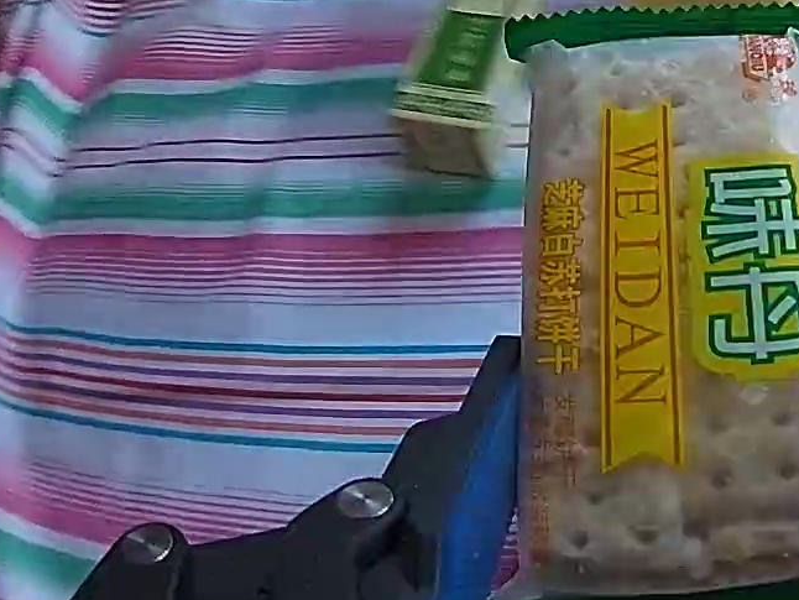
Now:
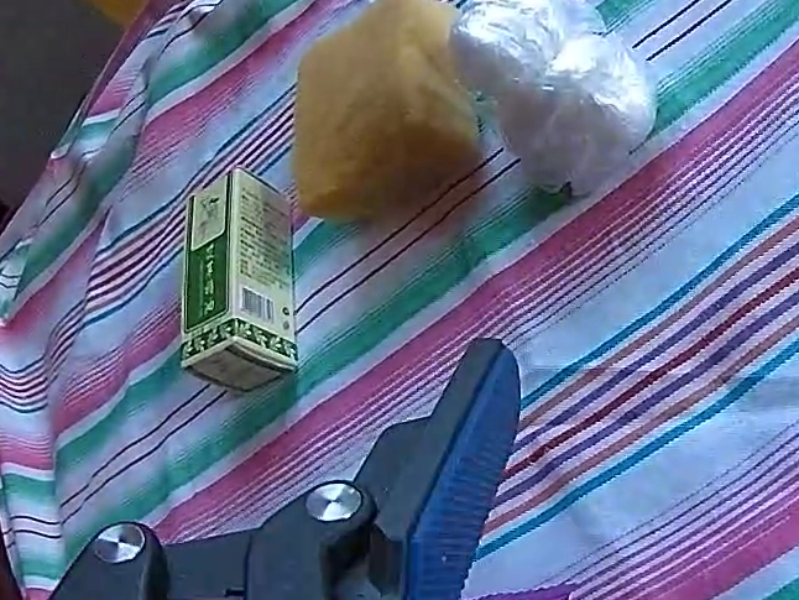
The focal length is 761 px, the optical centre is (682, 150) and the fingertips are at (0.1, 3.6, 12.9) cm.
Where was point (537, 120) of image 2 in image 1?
out of view
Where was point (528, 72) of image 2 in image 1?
out of view
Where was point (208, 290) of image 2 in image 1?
[461, 59]
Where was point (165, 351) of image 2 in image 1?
[326, 73]
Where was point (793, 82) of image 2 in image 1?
out of view
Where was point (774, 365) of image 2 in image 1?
out of view
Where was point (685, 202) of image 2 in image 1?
out of view
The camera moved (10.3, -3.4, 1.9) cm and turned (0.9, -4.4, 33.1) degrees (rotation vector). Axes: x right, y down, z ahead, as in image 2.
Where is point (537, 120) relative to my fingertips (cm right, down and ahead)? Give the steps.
In image 1: out of view, so can't triangulate
Estimated depth ≈ 20.4 cm
Right of the camera = (x - centre x) × depth / focal length = (537 - 682) × 20.4 / 761 = -3.9 cm
Down from the camera = (y - centre y) × depth / focal length = (120 - 150) × 20.4 / 761 = -0.8 cm
Offset = (right, down, depth) - fingertips = (-3.9, -0.8, 20.4) - (0.1, 3.6, 12.9) = (-4.0, -4.4, 7.5) cm
Between the fingers? no
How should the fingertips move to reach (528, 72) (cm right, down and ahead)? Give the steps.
In image 1: out of view, so can't triangulate
Estimated depth ≈ 20.5 cm
Right of the camera = (x - centre x) × depth / focal length = (528 - 682) × 20.5 / 761 = -4.1 cm
Down from the camera = (y - centre y) × depth / focal length = (72 - 150) × 20.5 / 761 = -2.1 cm
Offset = (right, down, depth) - fingertips = (-4.1, -2.1, 20.5) - (0.1, 3.6, 12.9) = (-4.2, -5.7, 7.6) cm
Between the fingers? no
